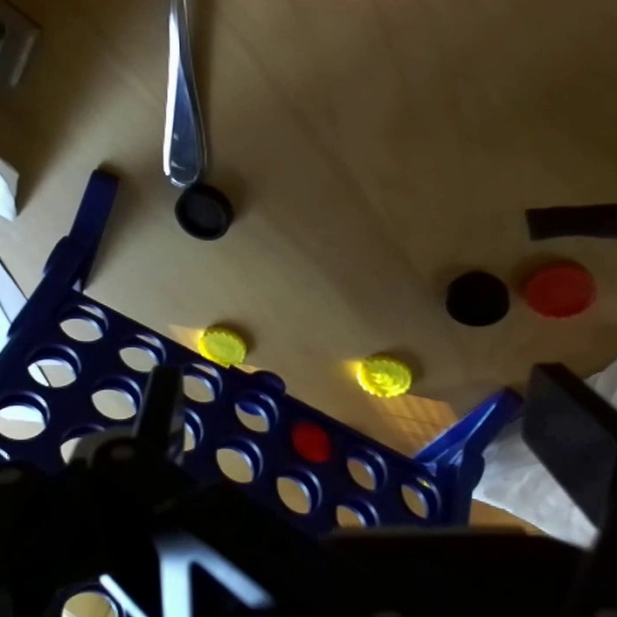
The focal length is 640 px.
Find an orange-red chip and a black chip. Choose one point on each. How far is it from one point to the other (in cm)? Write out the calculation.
Orange-red chip: at (560, 288), depth ≈ 31.4 cm
Black chip: at (478, 297), depth ≈ 32.9 cm
Gap in the image plane ≈ 3.5 cm
Depth gap = 32.9 - 31.4 = 1.5 cm
Distance = sqrt(gap in the image plane^2 + depth gap^2) = sqrt(3.5^2 + 1.5^2) = 3.8 cm
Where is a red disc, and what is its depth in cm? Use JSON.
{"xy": [312, 443], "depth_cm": 35.3}
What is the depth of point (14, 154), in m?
0.368
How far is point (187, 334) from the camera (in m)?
0.426
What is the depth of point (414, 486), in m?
0.366
